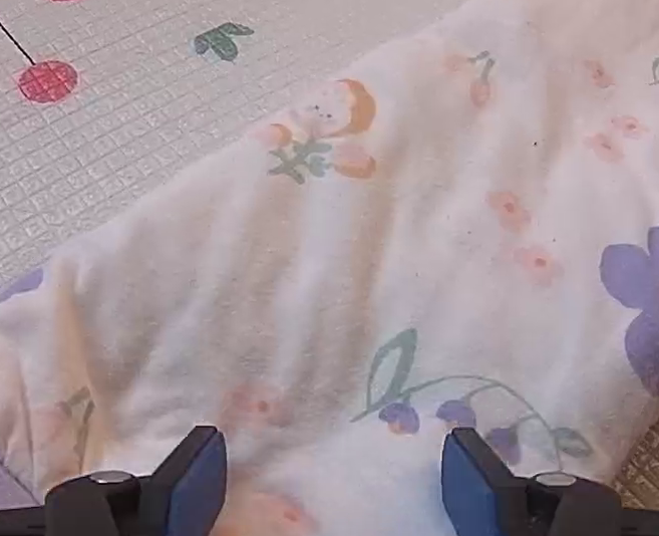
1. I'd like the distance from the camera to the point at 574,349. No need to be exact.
Roughly 167 mm
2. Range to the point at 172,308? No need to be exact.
Roughly 161 mm
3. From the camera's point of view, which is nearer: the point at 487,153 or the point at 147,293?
The point at 147,293
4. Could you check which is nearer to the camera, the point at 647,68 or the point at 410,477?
The point at 410,477
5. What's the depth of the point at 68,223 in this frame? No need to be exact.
Roughly 236 mm
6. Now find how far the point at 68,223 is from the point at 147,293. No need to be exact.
Roughly 90 mm
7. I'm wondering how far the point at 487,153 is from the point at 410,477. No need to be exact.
Roughly 89 mm
